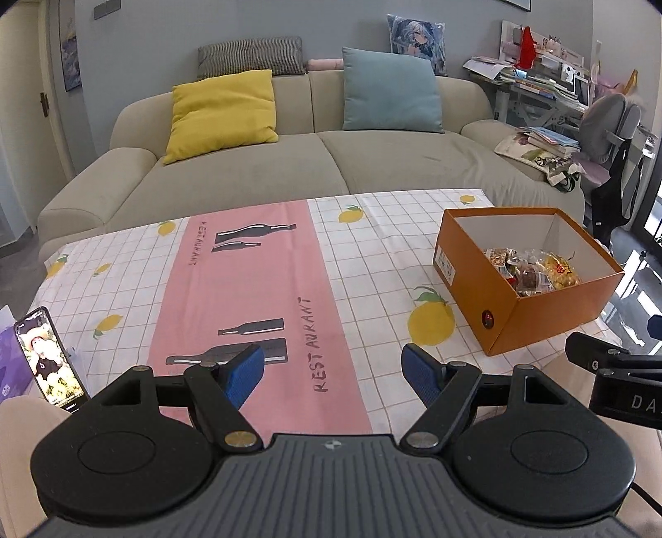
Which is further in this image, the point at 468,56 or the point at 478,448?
the point at 468,56

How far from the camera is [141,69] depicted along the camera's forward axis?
3.546ft

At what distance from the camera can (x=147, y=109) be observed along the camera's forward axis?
3.588 feet

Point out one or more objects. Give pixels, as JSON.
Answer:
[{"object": "phone", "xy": [49, 359]}]

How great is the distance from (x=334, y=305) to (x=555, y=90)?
1392mm

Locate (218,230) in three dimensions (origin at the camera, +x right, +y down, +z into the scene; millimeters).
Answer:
(-253, -103, 647)

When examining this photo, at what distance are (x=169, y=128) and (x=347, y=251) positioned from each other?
1126mm

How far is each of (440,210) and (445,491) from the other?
732mm

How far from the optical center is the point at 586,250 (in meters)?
0.448

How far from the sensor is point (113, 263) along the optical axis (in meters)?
0.568

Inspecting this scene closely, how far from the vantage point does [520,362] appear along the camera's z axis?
14.96 inches

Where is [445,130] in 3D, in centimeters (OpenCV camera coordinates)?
(55.4, -71.9, 132.9)

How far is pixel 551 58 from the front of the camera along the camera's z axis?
112.5 centimetres

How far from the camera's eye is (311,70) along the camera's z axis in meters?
1.252

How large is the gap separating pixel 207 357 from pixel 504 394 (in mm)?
399

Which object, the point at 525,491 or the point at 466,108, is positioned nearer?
the point at 525,491

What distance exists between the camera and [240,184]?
81.7 cm

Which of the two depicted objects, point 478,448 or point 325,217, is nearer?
point 478,448
